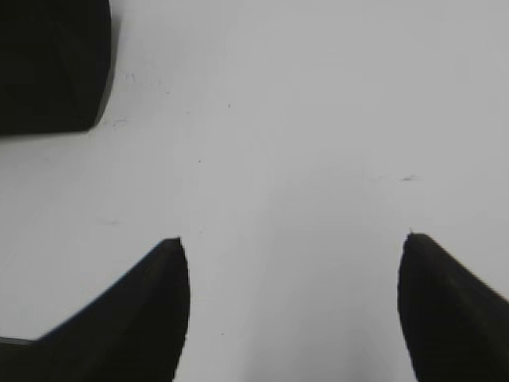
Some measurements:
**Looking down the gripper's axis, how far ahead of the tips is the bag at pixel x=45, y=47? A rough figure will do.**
0.24 meters

